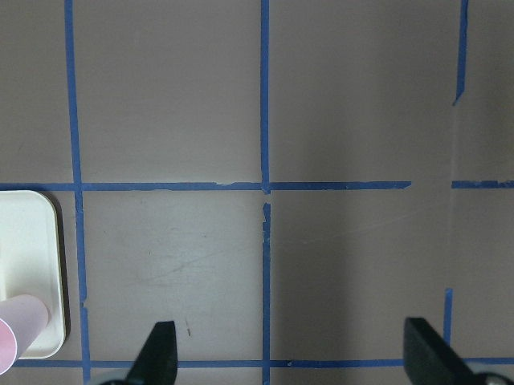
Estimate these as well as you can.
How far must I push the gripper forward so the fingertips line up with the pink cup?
~26.6 cm
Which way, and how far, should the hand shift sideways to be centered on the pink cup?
29.3 cm left
